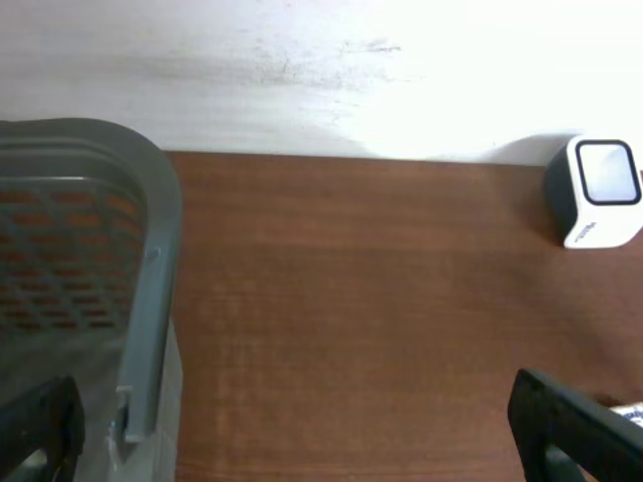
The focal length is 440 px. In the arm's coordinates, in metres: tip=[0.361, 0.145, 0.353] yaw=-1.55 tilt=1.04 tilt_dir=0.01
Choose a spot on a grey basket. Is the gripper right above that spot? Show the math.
Grey basket: pixel (24, 209)
Going straight down, the gripper lands: below the image
Offset right in the image: about -0.174 m
Offset up in the image: about 0.146 m
Image right, in the arm's axes = (cos(yaw), sin(yaw)) = (cos(-1.55), sin(-1.55)) = (0.021, -1.000)
Image up, in the arm's axes = (-sin(yaw), cos(yaw)) = (1.000, 0.021)
Move = offset right * image right + offset up * image up = -0.174 * (0.021, -1.000) + 0.146 * (1.000, 0.021) = (0.142, 0.177) m
Target = tip + move = (0.361, 0.145) + (0.142, 0.177) = (0.503, 0.322) m
Distance to move = sqrt(0.142^2 + 0.177^2) = 0.227 m
Lined up (within 0.02 m)? 0.227 >= 0.02, so no
